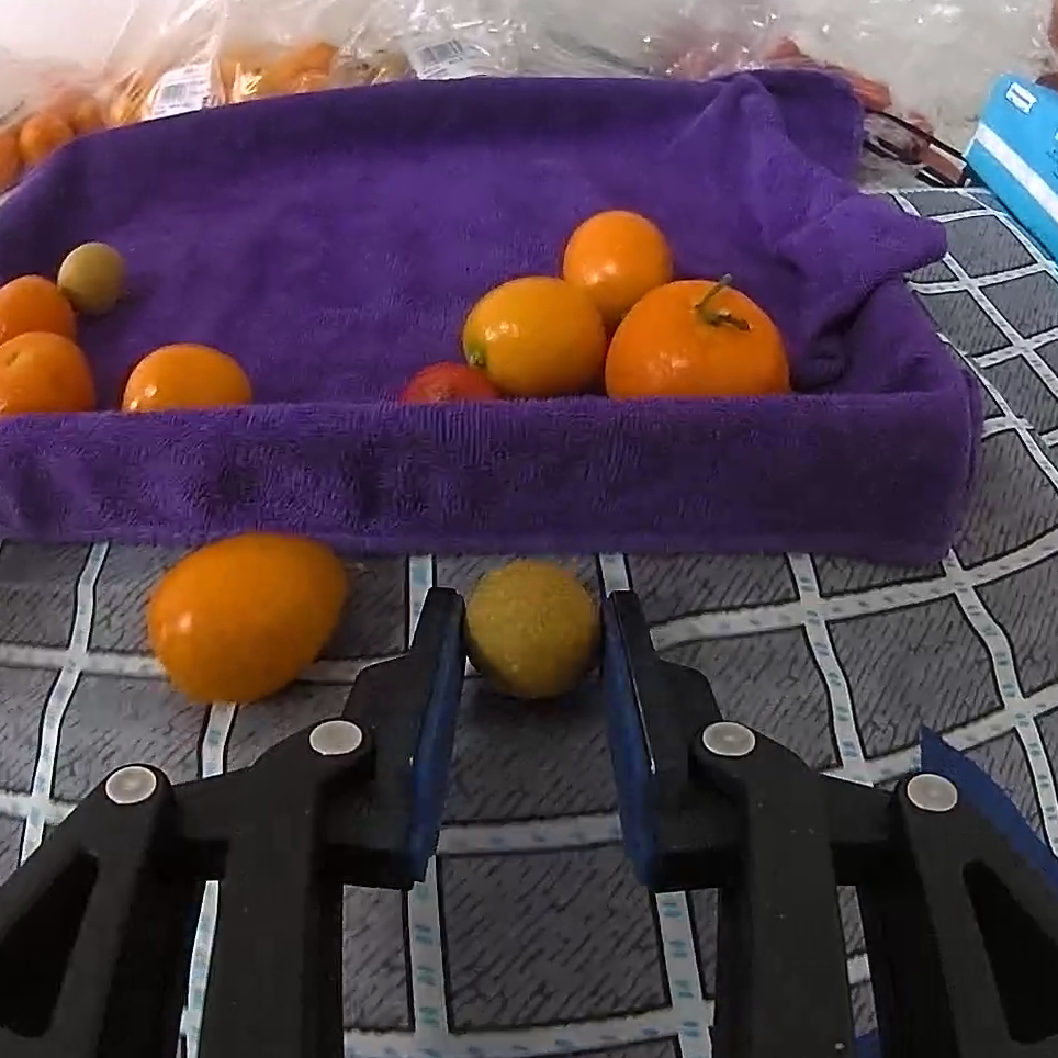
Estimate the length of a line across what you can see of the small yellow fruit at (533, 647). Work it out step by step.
Physical span: about 2.4 cm
Opposite edges: (533, 560), (533, 700)
Span in pixels = 700 - 560 = 140 px
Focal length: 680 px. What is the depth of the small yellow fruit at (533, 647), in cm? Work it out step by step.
Depth = focal length * physical span / span in pixels = 680 * 2.4 / 140 = 11.7 cm
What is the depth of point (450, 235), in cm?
22.9
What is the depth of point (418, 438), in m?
0.127
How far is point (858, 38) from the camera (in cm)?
31.8
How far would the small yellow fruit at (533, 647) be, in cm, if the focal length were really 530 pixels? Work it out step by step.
Depth = focal length * physical span / span in pixels = 530 * 2.4 / 140 = 9.1 cm
